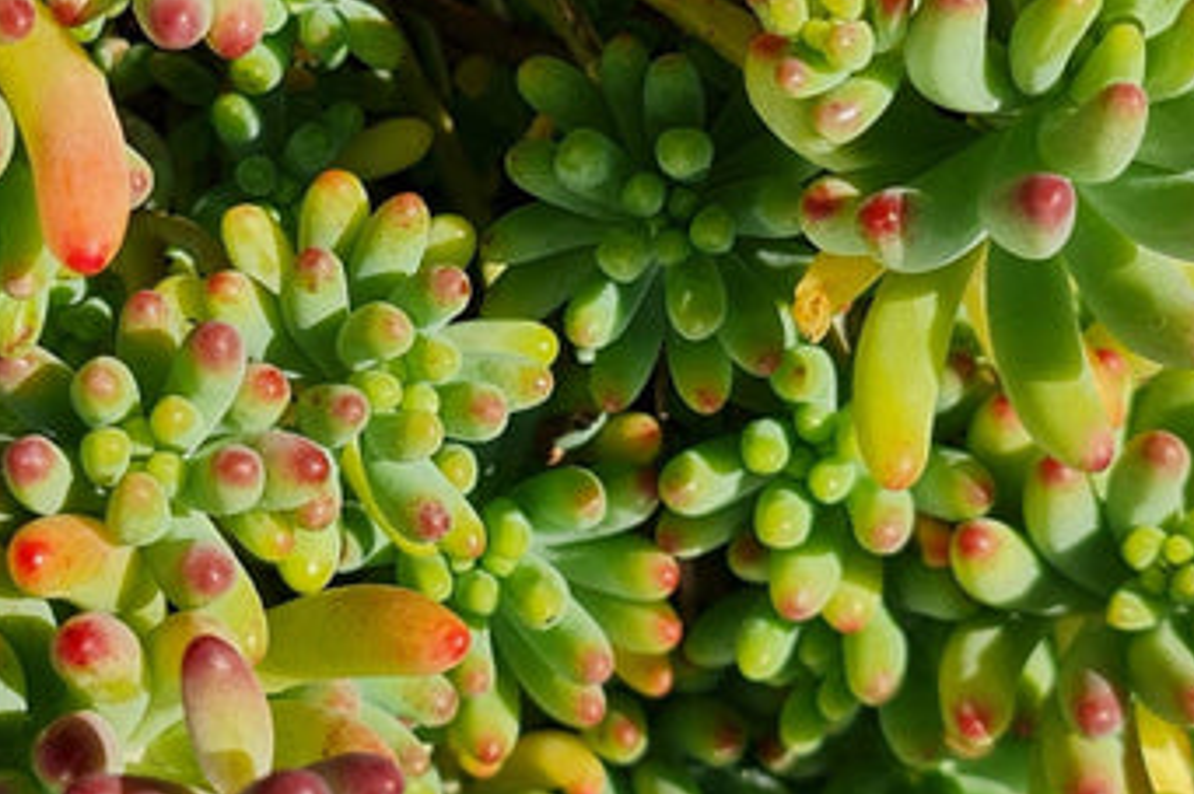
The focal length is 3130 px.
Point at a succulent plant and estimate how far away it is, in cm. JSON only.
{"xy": [649, 225], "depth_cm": 41.6}
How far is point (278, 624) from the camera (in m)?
0.39
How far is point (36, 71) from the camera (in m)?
0.37
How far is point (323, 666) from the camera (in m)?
0.39
